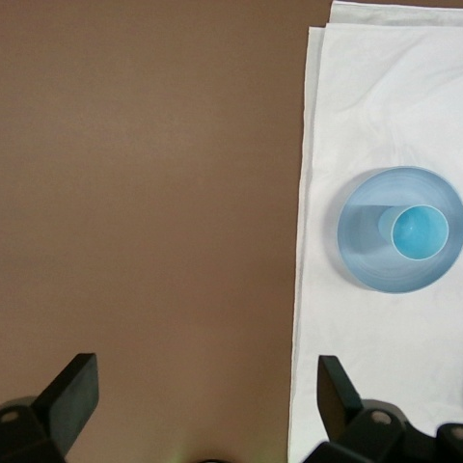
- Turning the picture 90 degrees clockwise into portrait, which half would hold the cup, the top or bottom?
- Bottom.
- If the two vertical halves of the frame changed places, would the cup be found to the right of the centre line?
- No.
